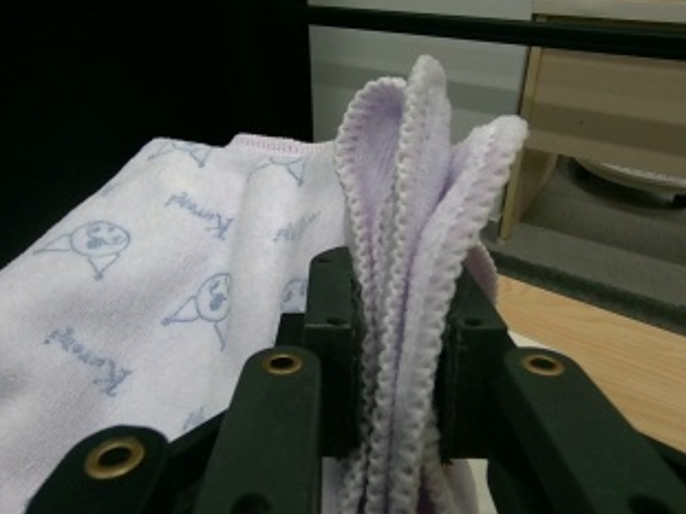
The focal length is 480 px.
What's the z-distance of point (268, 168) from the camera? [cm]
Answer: Approx. 18.5 centimeters
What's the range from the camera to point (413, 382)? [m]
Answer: Approx. 0.077 meters
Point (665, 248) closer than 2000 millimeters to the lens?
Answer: Yep
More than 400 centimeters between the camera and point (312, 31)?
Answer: Nope
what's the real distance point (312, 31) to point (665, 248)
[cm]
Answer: Approx. 125.3 centimeters
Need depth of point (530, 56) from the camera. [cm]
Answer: Approx. 119.2 centimeters
